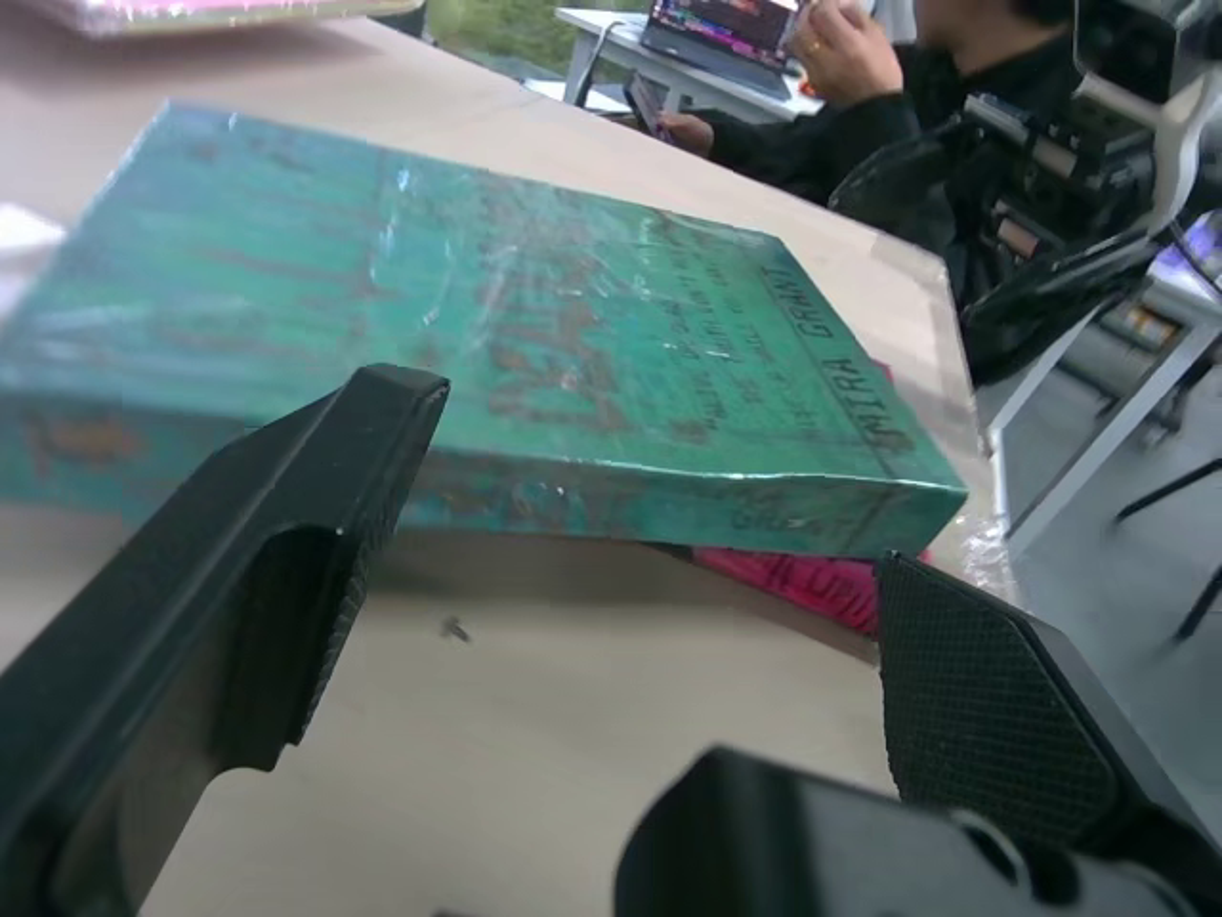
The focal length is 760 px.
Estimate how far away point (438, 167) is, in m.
0.267
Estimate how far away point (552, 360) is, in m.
0.195
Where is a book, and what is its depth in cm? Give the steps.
Position in the image: (663, 386)
Opposite edges: (21, 306), (860, 348)
Apparent span = sqrt((860 - 21)^2 + (348 - 306)^2) = 840 px
Physical span: about 23.3 cm
Distance = focal length * physical span / apparent span = 760 * 23.3 / 840 = 21.1 cm
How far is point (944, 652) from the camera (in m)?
0.086
